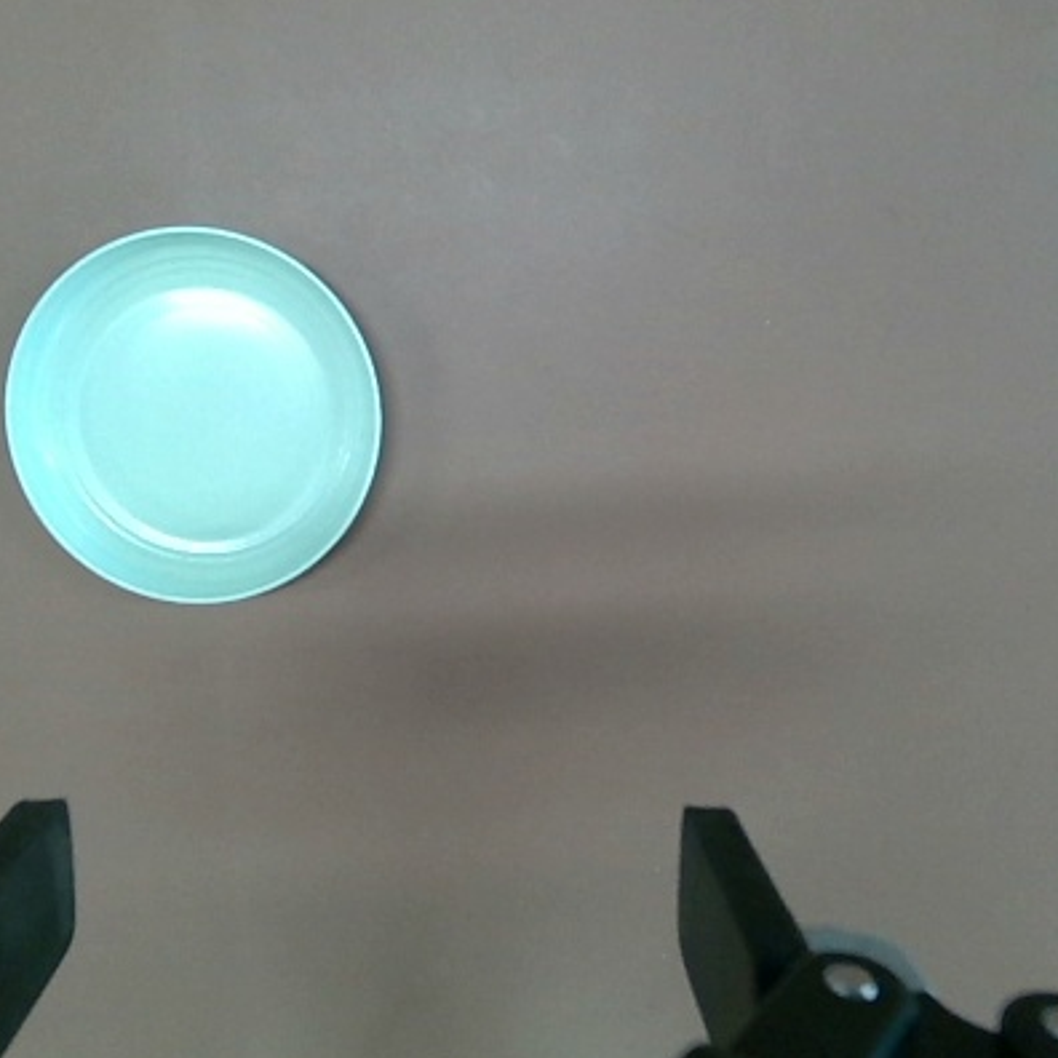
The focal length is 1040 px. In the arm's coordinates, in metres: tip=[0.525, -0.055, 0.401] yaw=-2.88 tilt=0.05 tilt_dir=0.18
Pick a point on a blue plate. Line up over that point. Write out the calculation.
Blue plate: pixel (191, 399)
Spot straight below the gripper: (463, 481)
Gap right in the image ≈ -0.147 m
Gap up in the image ≈ 0.046 m
Image right, in the arm's axes = (cos(yaw), sin(yaw)) = (cos(-2.88), sin(-2.88)) = (-0.966, -0.259)
Image up, in the arm's axes = (-sin(yaw), cos(yaw)) = (0.259, -0.966)
Move = gap right × image right + gap up × image up = -0.147 × (-0.966, -0.259) + 0.046 × (0.259, -0.966) = (0.154, -0.006) m
Goal = tip + move = (0.525, -0.055) + (0.154, -0.006) = (0.679, -0.061) m
Length of the move = √(0.154² + (-0.006)²) = 0.154 m
Already lined up (within 0.02 m)? 0.154 ≥ 0.02, so no
